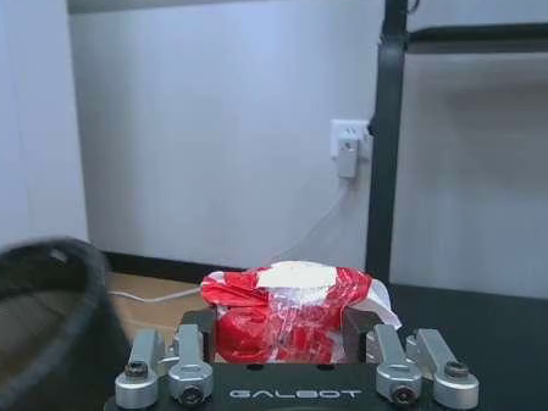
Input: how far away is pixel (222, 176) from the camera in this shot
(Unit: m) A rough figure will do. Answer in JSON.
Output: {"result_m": 1.15}
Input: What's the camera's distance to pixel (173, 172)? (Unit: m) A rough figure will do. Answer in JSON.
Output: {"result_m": 1.18}
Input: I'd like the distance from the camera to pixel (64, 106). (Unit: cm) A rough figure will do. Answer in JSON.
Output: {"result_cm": 91}
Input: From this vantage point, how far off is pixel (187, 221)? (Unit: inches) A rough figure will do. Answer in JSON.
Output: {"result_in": 47}
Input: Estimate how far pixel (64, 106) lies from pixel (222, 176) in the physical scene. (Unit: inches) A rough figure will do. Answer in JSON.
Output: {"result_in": 15}
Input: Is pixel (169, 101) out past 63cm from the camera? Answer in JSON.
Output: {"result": true}
